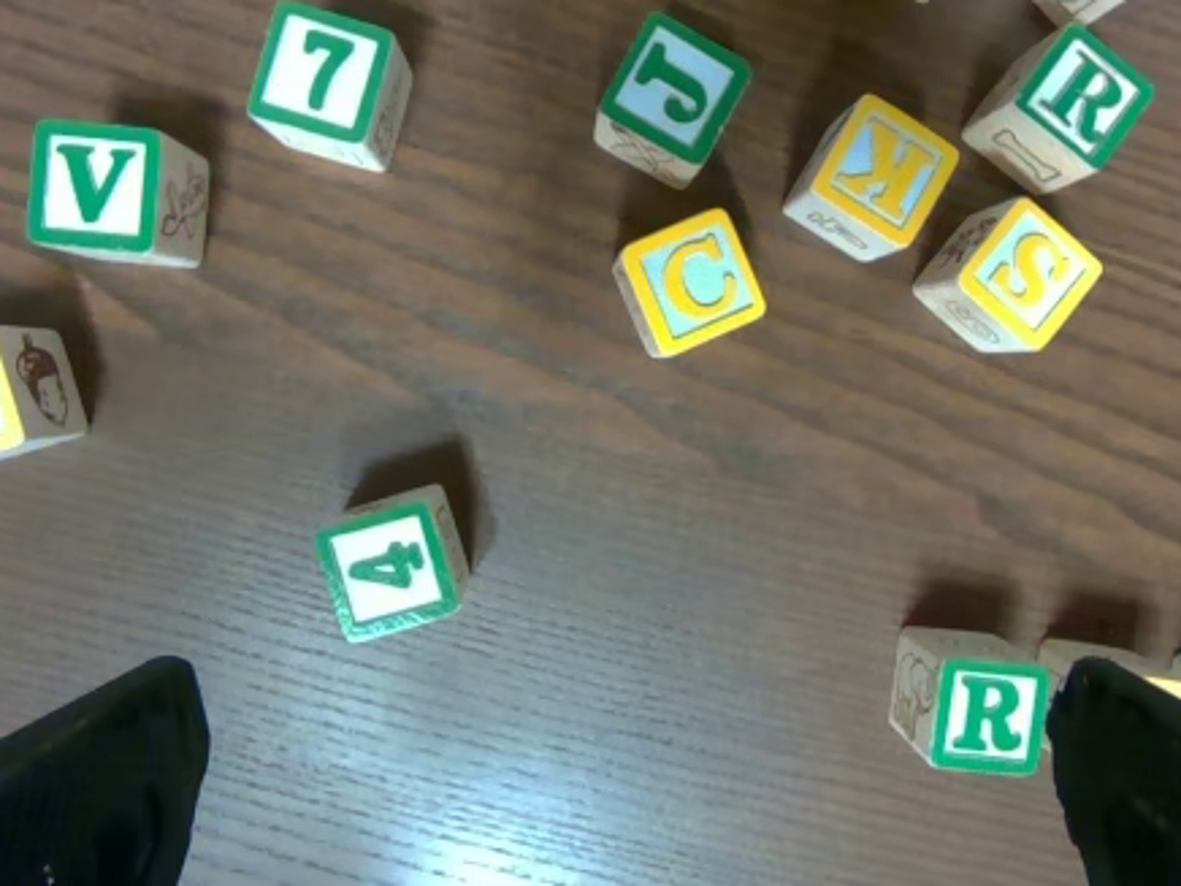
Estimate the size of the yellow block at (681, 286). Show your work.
True size: about 3.1 cm
Opposite edges: (633, 307), (745, 260)
Size in pixels = sqrt((745 - 633)^2 + (307 - 260)^2) = 121 px
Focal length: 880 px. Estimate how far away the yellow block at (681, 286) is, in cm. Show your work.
Depth = focal length * true size / size in pixels = 880 * 3.1 / 121 = 22.5 cm
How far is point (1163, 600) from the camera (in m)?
0.267
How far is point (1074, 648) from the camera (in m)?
0.260
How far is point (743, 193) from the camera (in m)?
0.254
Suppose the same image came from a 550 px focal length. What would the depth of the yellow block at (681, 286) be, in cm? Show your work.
Depth = focal length * true size / size in pixels = 550 * 3.1 / 121 = 14.1 cm
